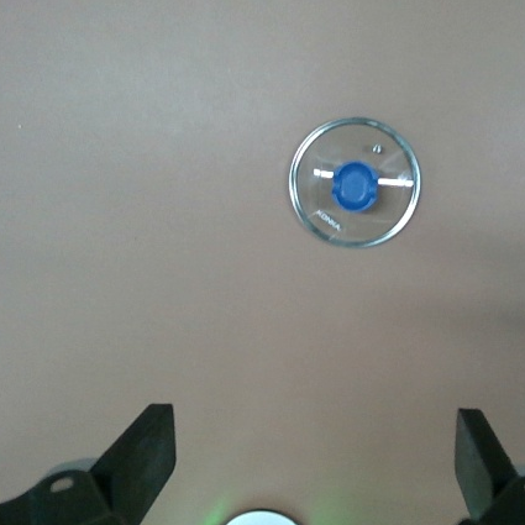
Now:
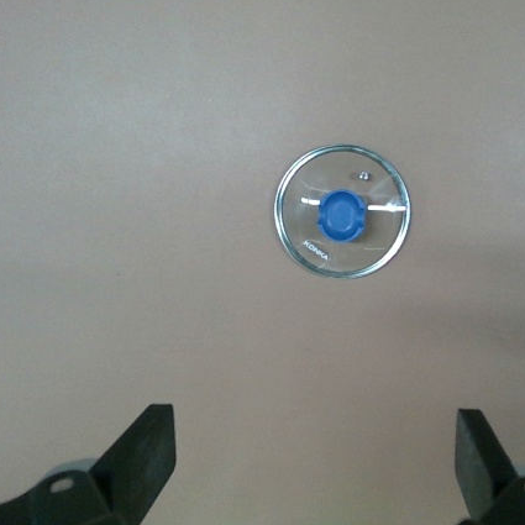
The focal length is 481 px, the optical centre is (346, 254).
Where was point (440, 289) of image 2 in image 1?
[446, 261]
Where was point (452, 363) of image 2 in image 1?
[455, 333]
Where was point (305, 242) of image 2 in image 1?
[318, 212]
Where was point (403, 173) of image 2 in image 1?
[414, 147]
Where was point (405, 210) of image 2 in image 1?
[415, 184]
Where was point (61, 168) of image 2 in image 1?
[82, 133]
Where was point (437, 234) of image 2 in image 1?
[446, 207]
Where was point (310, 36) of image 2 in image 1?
[329, 10]
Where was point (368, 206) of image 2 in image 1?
[379, 180]
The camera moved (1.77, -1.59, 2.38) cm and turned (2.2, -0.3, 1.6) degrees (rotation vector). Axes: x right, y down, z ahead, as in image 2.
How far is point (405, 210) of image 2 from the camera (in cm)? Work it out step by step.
Match in image 1: (415, 184)
Lens distortion: small
Without the rotation = (415, 184) rotated by (-2.2, 0.3, -1.6) degrees = (416, 201)
Disparity in x = 416 − 405 = 11 px
Pixels from centre = 416 − 346 = 70 px
Depth = (focal length × move right − pixels from centre × move ahead) ÷ disparity = (481 × 1.77 − 70 × 2.38) ÷ 11 = (851.37 − 166.6) ÷ 11 = 684.77 ÷ 11 = 62.3 cm
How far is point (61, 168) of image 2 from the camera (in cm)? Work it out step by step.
Match in image 1: (82, 133)
Lens distortion: small
Without the rotation = (82, 133) rotated by (-2.2, 0.3, -1.6) degrees = (85, 160)
Disparity in x = 85 − 61 = 24 px
Pixels from centre = 85 − 346 = -261 px
Depth = (focal length × move right − pixels from centre × move ahead) ÷ disparity = (481 × 1.77 − (-261) × 2.38) ÷ 24 = (851.37 − (-621.18)) ÷ 24 = 1472.55 ÷ 24 = 61.4 cm
